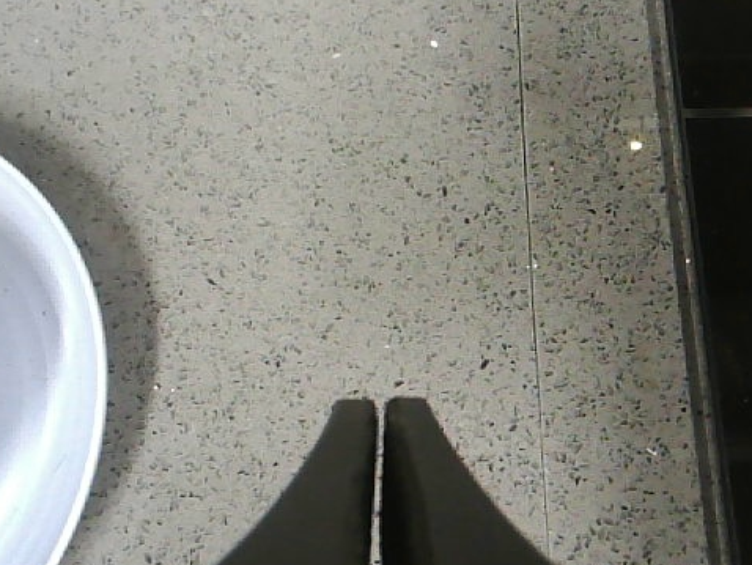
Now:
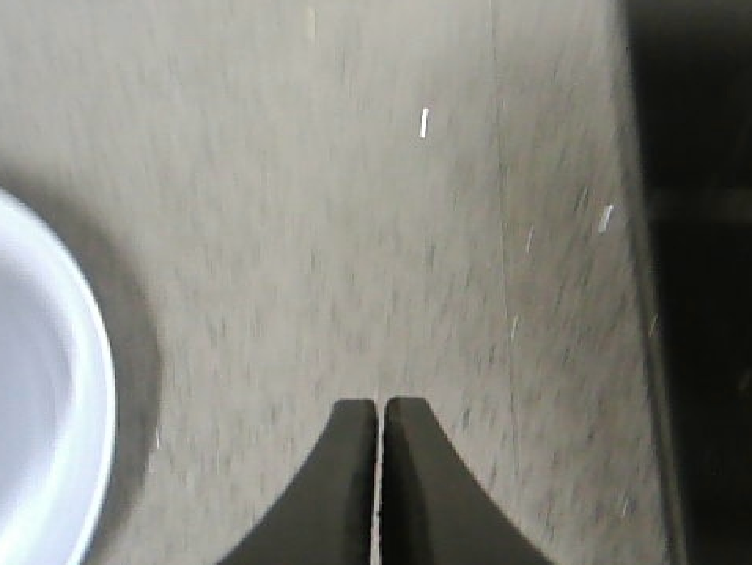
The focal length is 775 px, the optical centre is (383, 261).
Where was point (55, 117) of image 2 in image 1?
[31, 45]
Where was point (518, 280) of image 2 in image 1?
[539, 215]
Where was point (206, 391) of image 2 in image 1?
[206, 341]
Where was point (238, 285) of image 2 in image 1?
[236, 227]
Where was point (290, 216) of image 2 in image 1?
[289, 150]
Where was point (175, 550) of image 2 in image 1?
[178, 508]
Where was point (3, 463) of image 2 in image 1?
out of view
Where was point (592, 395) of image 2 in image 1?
[620, 338]
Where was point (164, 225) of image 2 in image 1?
[154, 163]
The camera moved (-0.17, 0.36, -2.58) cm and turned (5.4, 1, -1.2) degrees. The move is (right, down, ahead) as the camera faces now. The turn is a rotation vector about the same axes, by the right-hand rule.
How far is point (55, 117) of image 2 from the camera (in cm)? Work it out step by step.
Same point in image 1: (31, 45)
Lens distortion: small
With the camera's turn undone = (31, 45) rotated by (-5.4, -1, 1.2) degrees = (26, 113)
Shift in x = 26 − 55 = -29 px
Pixels from centre = 26 − 383 = -357 px
Depth = (focal length × move right − pixels from centre × move ahead) / shift = (775 × (-0.17) − (-357) × (-2.58)) / (-29) = (-131.75 − 921.06) / (-29) = -1052.81 / (-29) = 36.3 cm
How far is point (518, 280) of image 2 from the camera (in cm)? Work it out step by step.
Same point in image 1: (539, 215)
Lens distortion: small
With the camera's turn undone = (539, 215) rotated by (-5.4, -1, 1.2) degrees = (525, 291)
Shift in y = 291 − 280 = 11 px
Pixels from centre = 291 − 261 = 30 px
Depth = (focal length × move down − pixels from centre × move ahead) / shift = (775 × 0.36 − 30 × (-2.58)) / 11 = (279 − (-77.4)) / 11 = 356.4 / 11 = 32.4 cm
